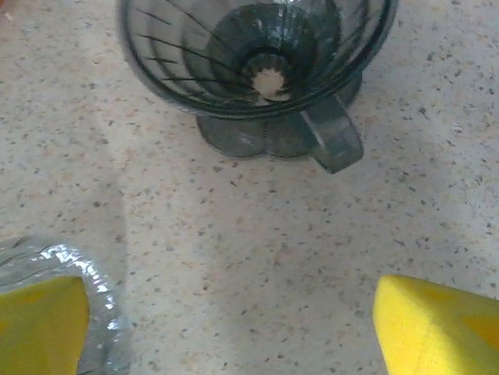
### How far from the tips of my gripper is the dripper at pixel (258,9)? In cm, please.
About 15.1 cm from the dripper at pixel (258,9).

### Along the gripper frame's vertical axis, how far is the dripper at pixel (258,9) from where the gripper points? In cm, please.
The gripper should go 4.4 cm up.

